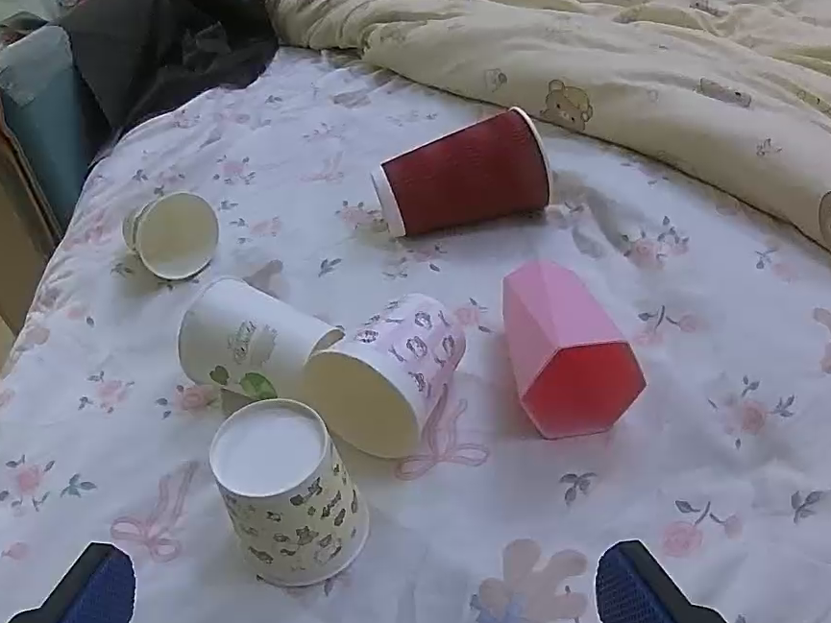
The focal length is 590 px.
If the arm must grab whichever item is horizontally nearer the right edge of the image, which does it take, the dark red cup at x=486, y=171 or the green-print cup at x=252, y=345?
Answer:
The dark red cup.
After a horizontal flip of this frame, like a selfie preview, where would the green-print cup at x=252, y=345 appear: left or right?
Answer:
Right.
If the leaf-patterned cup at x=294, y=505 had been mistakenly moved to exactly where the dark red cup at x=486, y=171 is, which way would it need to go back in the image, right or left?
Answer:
Left.
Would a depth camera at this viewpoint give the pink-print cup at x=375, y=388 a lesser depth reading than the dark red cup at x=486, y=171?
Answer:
Yes.
